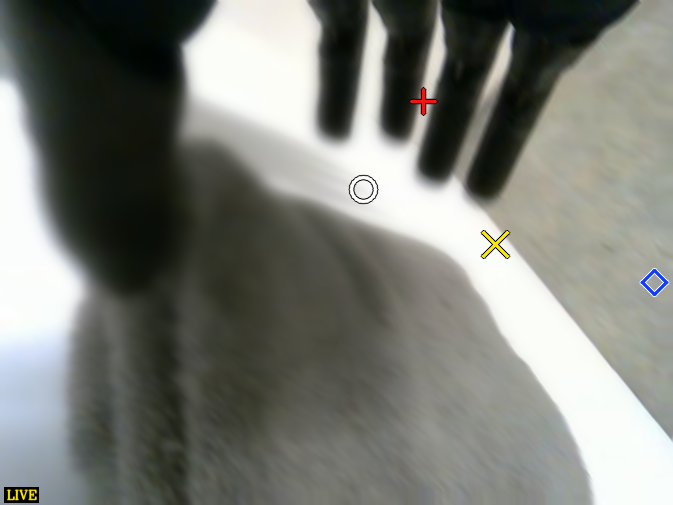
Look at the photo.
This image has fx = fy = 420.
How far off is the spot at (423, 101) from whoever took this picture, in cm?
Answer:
~74.1 centimetres.
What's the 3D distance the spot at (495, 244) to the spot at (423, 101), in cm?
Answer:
~28.9 centimetres.
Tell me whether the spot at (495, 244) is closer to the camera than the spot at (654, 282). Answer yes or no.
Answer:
No.
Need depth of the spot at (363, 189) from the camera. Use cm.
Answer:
~50.4 centimetres.
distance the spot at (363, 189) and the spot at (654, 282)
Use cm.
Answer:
~39.7 centimetres.
